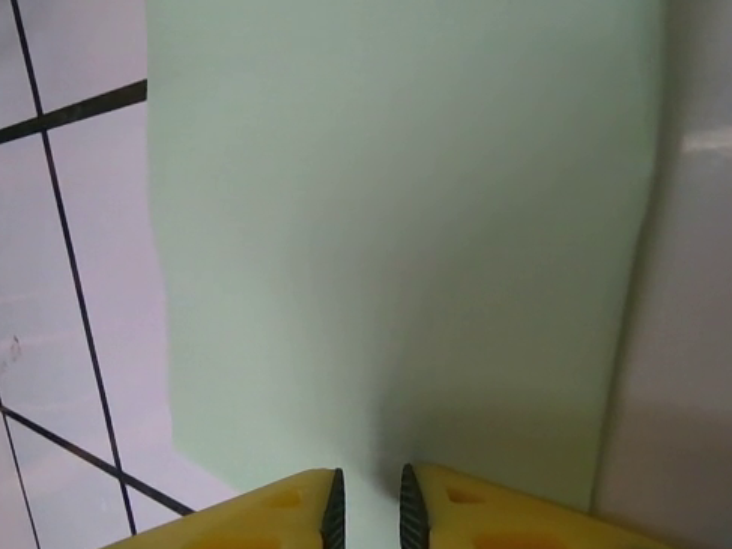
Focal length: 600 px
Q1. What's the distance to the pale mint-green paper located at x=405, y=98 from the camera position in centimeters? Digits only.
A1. 7.8

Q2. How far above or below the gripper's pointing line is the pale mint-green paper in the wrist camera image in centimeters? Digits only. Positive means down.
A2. -5.8

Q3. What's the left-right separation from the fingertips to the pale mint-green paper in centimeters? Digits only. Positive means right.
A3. 0.3

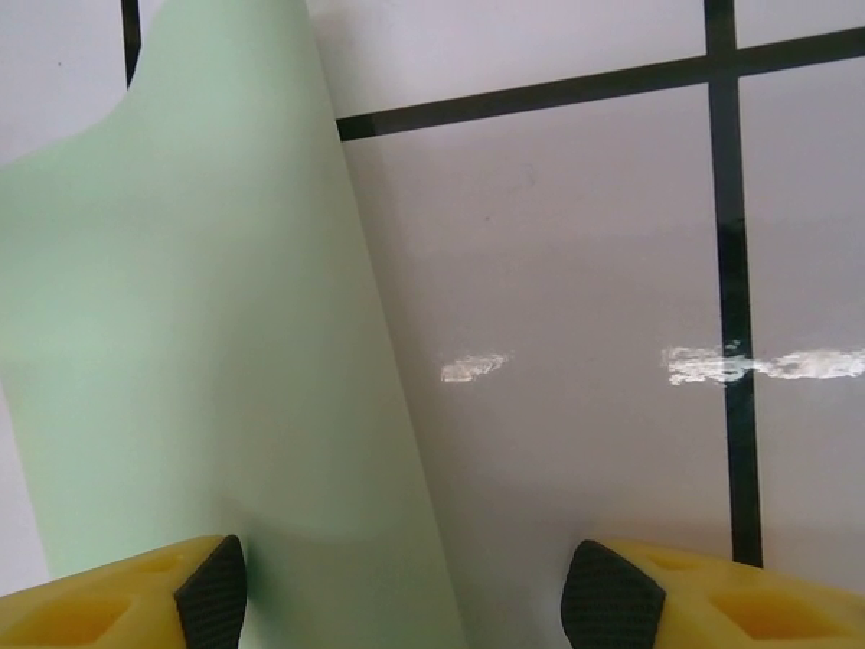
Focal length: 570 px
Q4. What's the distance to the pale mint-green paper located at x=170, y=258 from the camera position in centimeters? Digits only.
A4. 10.1

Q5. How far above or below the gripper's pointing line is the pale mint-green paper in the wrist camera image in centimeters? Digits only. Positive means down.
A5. -4.2

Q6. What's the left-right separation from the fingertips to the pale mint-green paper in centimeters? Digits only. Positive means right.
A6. -4.4

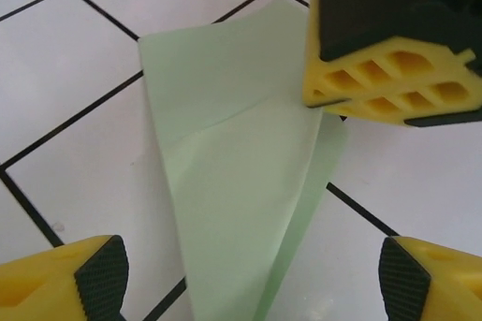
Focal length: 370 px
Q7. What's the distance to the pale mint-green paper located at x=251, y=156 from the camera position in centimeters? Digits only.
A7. 17.8

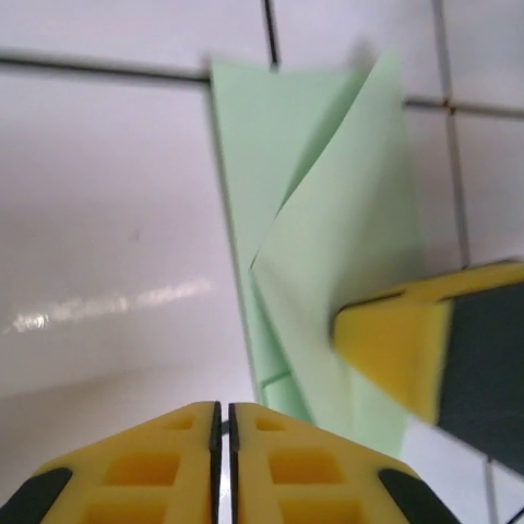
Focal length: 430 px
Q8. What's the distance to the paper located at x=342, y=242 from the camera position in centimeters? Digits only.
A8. 15.3

